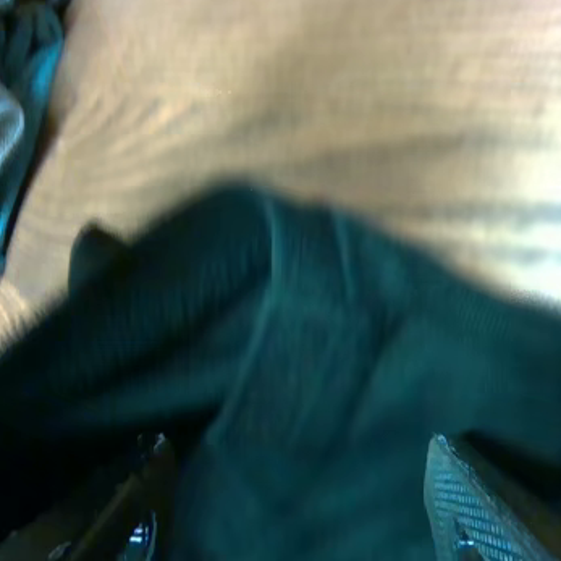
Say the robot moves its gripper 5.3 cm forward in the direction it's pointing. Would the fingertips end up short of where they'd be level with the black fabric located at (265, 325)?
=> Yes.
Quick one: left or right to back the gripper off from the black fabric located at (265, 325)?
=> Right.
